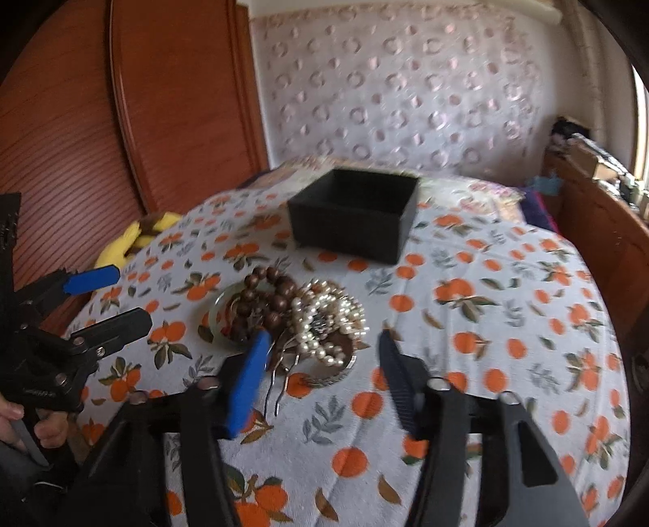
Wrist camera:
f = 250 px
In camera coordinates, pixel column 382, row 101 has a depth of 1.586 m.
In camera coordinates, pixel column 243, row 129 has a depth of 1.135 m.
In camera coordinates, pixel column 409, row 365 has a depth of 0.087 m.
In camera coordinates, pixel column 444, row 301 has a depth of 0.207 m.
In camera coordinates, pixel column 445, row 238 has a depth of 0.280 m.
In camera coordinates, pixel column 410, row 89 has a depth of 1.443 m.
